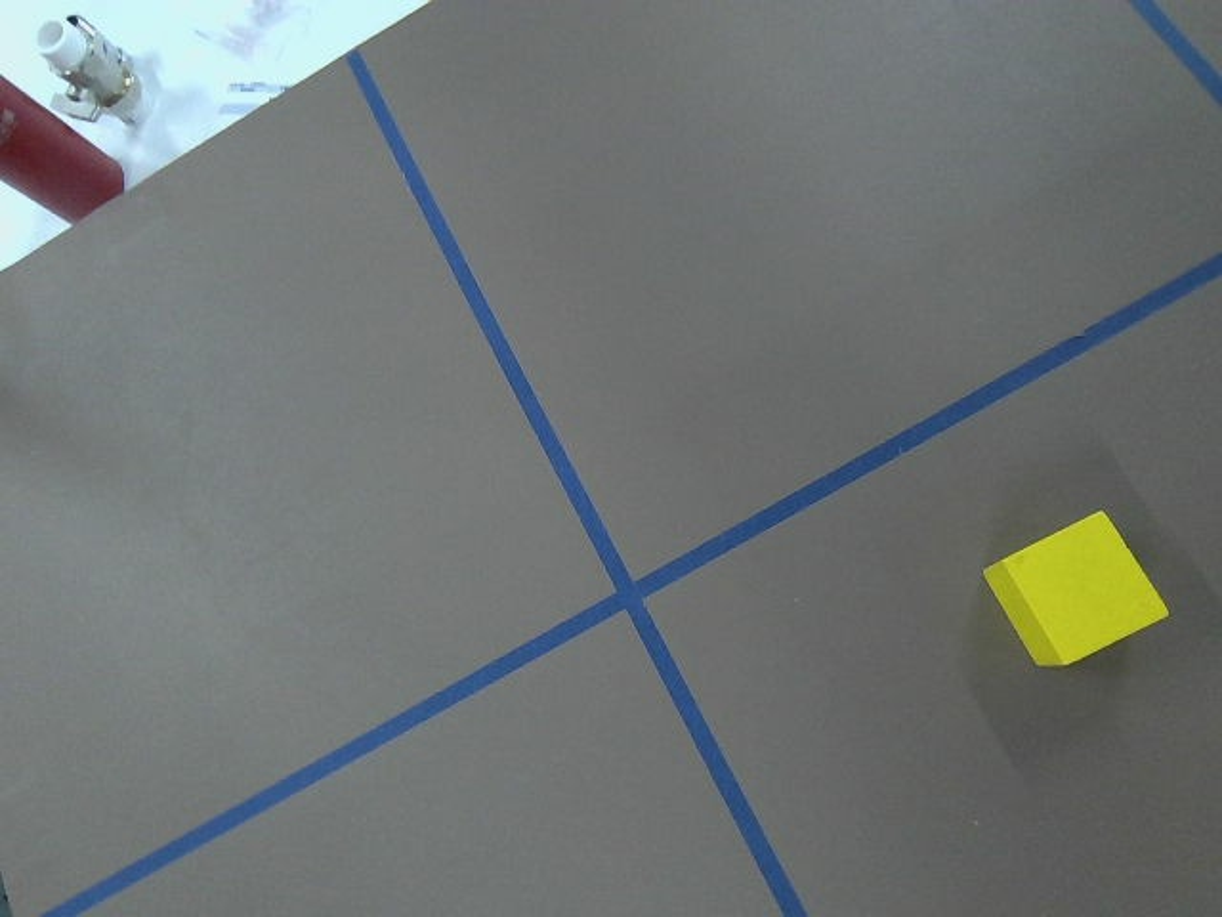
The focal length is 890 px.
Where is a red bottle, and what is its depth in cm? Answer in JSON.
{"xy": [48, 161], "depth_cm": 65.7}
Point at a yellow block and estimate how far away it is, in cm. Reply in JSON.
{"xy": [1075, 591], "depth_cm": 38.6}
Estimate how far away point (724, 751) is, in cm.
45.0
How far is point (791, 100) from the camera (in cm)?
51.5
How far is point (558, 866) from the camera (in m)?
0.454
